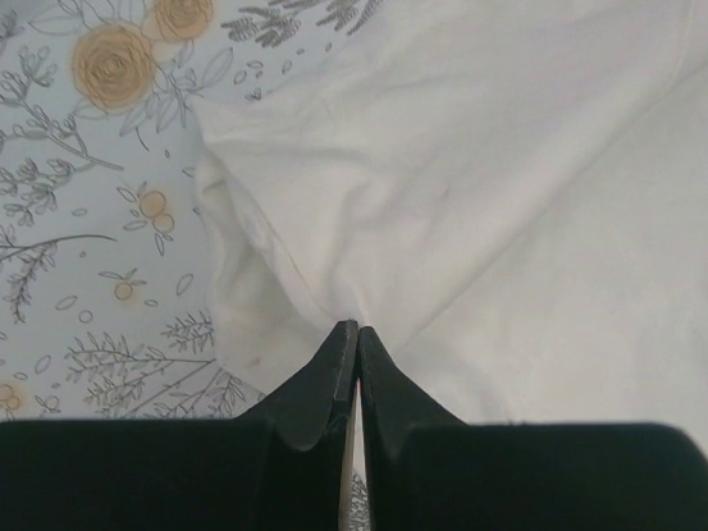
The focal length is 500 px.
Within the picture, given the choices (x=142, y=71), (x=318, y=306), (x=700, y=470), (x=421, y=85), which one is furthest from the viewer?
(x=142, y=71)

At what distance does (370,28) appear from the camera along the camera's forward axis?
21.7cm

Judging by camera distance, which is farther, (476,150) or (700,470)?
(476,150)

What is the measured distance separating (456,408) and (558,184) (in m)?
0.104

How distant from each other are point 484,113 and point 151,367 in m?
0.184

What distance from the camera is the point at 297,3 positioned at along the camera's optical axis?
222 mm

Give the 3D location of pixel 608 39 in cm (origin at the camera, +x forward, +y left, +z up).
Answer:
(19.3, -9.9, 8.8)

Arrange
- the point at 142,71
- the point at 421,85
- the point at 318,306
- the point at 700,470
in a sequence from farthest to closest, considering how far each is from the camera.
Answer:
1. the point at 142,71
2. the point at 421,85
3. the point at 318,306
4. the point at 700,470

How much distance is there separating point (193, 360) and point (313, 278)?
8.5cm

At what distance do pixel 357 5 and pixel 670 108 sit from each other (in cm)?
14.0

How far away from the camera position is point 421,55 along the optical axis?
21.0 centimetres

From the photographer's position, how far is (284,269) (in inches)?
7.26

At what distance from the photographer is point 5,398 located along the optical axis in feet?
0.784

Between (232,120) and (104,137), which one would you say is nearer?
(232,120)

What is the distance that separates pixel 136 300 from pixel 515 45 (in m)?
0.199

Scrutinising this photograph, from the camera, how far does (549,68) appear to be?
0.646 ft

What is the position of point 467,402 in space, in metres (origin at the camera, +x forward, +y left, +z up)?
(0.220, -0.050, -0.061)

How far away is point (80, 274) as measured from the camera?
23.4 cm

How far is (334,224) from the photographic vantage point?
18.8cm

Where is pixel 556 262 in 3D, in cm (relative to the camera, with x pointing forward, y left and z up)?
(21.5, -8.8, 0.1)

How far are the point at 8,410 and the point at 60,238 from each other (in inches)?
3.43

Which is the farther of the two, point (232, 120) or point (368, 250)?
point (232, 120)

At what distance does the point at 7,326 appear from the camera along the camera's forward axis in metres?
0.238
